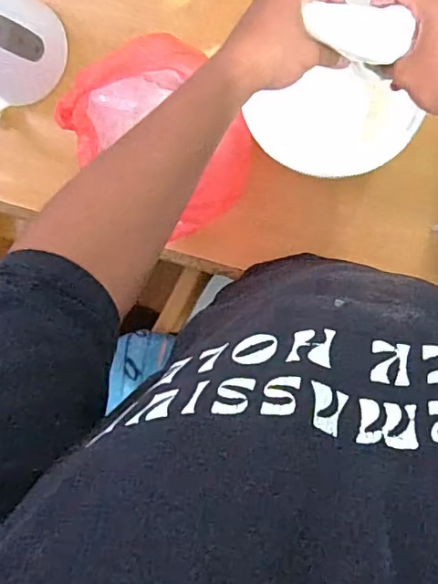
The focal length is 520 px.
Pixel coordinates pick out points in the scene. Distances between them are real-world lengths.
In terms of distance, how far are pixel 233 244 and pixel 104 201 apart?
379 millimetres

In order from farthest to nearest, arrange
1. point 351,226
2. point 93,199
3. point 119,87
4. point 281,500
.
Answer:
point 351,226 → point 119,87 → point 93,199 → point 281,500

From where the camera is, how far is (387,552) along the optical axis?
18.2 centimetres

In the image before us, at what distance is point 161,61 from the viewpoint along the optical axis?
22.76 inches

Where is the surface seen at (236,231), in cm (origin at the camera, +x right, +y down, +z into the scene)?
(2.6, -8.5, 72.3)

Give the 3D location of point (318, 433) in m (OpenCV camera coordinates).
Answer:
(0.045, 0.063, 0.236)

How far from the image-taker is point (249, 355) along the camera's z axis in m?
0.287

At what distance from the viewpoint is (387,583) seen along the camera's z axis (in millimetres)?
172

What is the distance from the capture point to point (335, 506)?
199 millimetres

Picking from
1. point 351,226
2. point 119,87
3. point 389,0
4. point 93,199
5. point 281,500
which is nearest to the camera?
point 281,500

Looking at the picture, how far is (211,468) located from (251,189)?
1.795 feet

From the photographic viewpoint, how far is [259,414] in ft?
0.782

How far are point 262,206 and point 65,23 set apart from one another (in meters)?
0.389

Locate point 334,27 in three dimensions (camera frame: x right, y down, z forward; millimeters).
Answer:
(98, -225, 423)

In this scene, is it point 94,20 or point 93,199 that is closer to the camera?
point 93,199

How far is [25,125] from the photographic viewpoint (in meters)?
0.782

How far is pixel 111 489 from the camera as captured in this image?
206 millimetres

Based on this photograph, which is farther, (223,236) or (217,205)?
(223,236)

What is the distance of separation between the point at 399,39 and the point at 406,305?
23.2cm

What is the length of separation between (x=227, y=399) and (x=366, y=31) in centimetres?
33.9

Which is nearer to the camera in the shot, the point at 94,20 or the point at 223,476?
the point at 223,476

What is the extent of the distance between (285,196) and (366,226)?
119 millimetres

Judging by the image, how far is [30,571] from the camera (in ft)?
0.596
